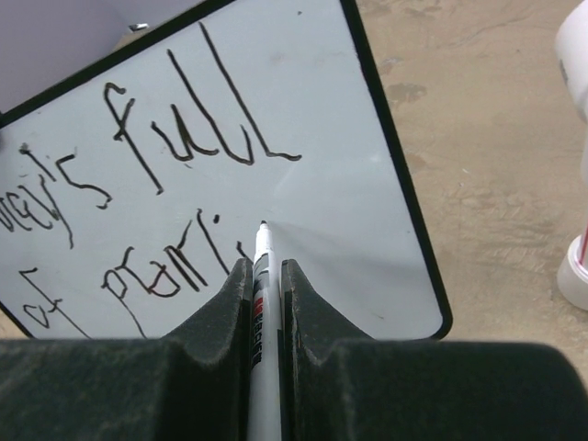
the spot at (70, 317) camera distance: 27.8 cm
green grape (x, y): Not in this picture
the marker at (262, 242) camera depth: 17.8 cm
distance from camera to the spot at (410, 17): 43.3 cm
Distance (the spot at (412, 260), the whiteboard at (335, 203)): 5.0 cm
